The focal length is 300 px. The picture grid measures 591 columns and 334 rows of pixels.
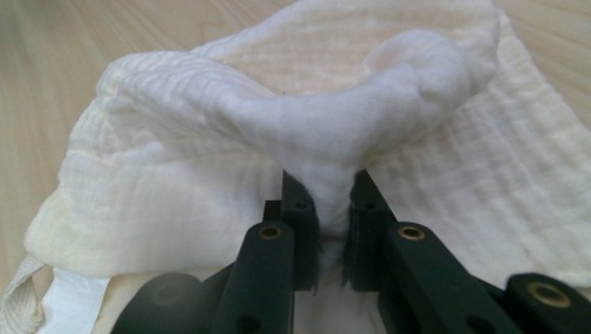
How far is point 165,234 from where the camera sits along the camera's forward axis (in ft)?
0.33

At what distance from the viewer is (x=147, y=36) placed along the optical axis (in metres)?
0.19

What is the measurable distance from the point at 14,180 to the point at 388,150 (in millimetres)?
186

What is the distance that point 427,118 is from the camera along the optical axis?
9.1cm

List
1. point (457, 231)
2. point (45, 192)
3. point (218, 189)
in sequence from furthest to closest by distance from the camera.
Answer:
point (45, 192) > point (218, 189) > point (457, 231)

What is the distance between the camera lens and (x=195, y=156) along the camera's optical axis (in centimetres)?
11.6

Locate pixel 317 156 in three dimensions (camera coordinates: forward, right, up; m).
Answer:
(0.086, 0.006, 0.003)

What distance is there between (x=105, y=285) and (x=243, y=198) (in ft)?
0.17

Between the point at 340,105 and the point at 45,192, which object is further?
the point at 45,192

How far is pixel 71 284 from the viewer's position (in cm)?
9.8

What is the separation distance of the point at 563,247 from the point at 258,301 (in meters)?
0.09

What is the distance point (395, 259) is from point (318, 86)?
3.23 inches

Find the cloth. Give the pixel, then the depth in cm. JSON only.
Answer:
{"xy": [335, 125], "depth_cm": 8.4}

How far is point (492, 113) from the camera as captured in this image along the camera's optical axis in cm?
10.8

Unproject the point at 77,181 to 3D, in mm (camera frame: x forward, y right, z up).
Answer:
(123, -89, -6)

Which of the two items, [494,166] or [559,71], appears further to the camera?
[559,71]

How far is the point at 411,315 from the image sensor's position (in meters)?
0.06

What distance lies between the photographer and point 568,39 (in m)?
0.12
